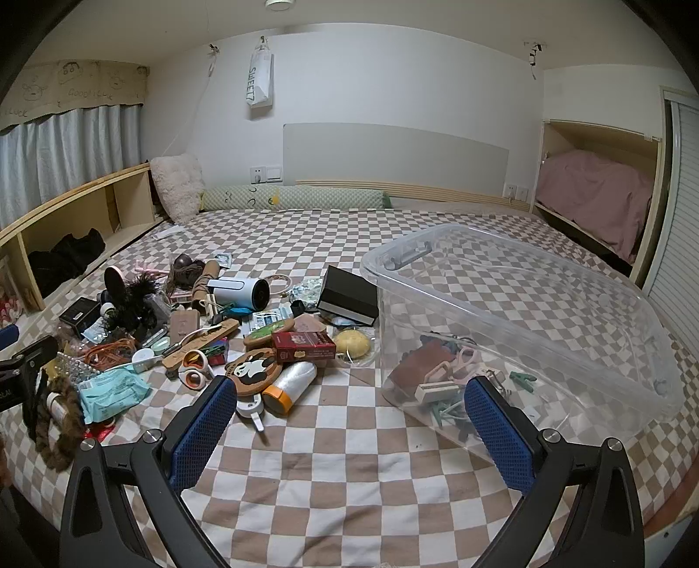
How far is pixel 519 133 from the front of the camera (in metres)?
1.035

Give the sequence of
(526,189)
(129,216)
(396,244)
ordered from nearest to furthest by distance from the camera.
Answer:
(396,244), (129,216), (526,189)

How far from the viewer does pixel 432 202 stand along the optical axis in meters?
1.231

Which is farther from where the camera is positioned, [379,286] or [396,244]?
[396,244]

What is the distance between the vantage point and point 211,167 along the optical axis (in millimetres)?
1142

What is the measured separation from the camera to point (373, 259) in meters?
0.288

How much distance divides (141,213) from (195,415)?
1309 mm

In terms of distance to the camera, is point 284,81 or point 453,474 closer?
point 453,474

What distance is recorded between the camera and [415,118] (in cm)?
104.5

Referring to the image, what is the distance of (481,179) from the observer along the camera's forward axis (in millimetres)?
1206

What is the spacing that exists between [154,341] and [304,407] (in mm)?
344

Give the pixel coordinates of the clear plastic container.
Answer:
[515, 315]

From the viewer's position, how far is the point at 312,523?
0.205 meters

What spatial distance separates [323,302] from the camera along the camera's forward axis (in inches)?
19.27

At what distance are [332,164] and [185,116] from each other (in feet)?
2.842

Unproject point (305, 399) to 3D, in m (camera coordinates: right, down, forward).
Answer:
(-0.065, 0.140, 0.359)

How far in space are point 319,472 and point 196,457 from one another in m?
0.248

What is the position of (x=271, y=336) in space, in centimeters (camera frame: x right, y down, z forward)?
(-12.1, 5.4, 39.2)
